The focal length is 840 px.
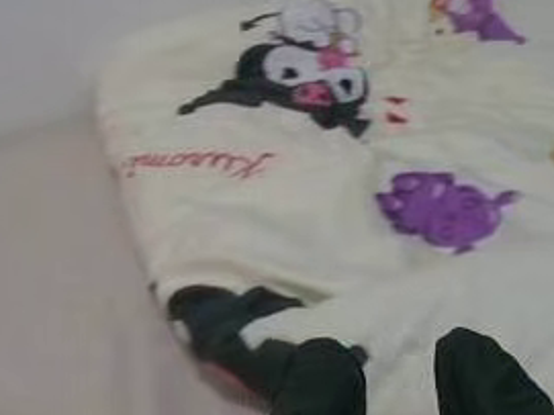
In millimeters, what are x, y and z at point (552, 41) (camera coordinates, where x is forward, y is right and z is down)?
(923, 301, -179)

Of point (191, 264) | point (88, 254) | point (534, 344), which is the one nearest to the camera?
point (534, 344)

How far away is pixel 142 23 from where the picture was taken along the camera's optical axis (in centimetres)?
97.8

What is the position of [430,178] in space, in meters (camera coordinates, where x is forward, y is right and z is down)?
(0.736, 0.134, -0.024)

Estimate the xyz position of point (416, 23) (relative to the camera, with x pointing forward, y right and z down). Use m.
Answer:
(0.978, 0.160, -0.209)

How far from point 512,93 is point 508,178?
0.164 m

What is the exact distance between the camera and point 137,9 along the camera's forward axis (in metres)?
0.969

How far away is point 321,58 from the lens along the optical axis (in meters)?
0.940

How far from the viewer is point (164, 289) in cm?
67.5

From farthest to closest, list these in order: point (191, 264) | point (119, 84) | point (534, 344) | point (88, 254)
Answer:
point (119, 84) → point (88, 254) → point (191, 264) → point (534, 344)

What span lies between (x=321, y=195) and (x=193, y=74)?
0.887ft

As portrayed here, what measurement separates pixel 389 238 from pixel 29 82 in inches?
20.03

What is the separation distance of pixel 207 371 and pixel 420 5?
545 millimetres

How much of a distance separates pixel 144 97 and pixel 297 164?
0.226m

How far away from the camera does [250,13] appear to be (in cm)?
98.1

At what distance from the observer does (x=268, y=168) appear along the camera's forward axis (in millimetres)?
790

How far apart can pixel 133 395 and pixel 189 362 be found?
5.0 centimetres

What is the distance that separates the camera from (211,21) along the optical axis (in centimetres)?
97.8

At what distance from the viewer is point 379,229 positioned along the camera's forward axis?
2.246 ft

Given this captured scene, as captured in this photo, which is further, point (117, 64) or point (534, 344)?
point (117, 64)

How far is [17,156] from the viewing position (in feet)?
3.160

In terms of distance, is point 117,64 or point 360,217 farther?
point 117,64
